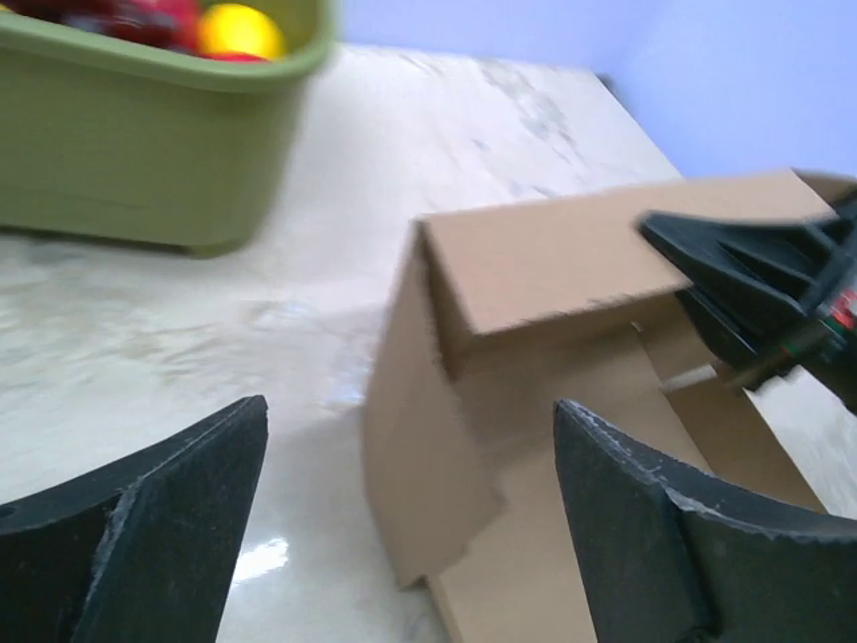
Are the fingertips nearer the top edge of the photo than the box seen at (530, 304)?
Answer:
No.
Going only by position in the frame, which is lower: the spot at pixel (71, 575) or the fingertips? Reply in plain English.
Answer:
The spot at pixel (71, 575) is lower in the frame.
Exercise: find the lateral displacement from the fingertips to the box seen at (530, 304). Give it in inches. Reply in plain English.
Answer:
Roughly 1.8 inches to the right for the box seen at (530, 304).
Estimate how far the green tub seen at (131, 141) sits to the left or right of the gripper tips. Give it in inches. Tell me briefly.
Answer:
Best guess: 5.9 inches to the left.
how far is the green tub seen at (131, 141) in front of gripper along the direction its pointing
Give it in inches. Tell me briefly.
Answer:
About 6.8 inches, forward only.
